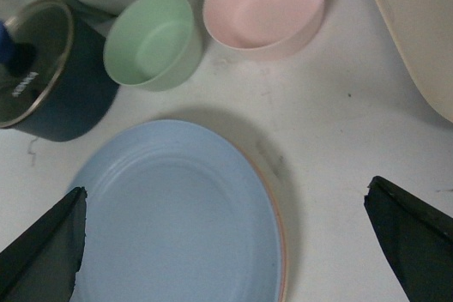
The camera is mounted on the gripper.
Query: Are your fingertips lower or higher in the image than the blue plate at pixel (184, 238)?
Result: Higher.
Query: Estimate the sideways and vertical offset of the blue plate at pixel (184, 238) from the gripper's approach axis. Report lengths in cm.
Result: Left 0.8 cm and down 18.8 cm.
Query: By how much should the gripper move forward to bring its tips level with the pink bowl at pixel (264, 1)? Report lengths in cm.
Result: 29.2 cm.
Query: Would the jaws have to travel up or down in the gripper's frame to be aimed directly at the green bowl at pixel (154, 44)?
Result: Down.
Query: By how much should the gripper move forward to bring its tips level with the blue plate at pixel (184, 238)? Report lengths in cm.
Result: 13.7 cm.
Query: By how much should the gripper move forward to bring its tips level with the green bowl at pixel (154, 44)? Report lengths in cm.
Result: 32.6 cm.
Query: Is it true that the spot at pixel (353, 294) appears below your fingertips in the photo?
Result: Yes.
